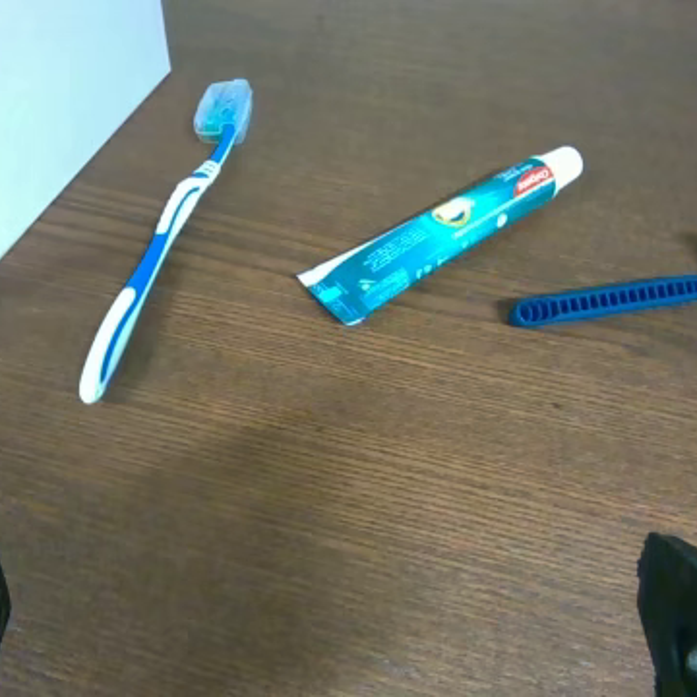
Tell me the along-axis distance from the gripper's tips to the toothpaste tube @ (438, 237).
(A) 19cm
(B) 10cm
A

Project the fingertip-to-blue toothbrush @ (165, 231) vector onto the approach axis: how long is it?
(A) 19cm
(B) 40cm
(C) 9cm
A

If the hand keeps moving straight where it points, how far until the fingertips are level with the blue razor @ (651, 297)?
(A) 31cm
(B) 17cm
B

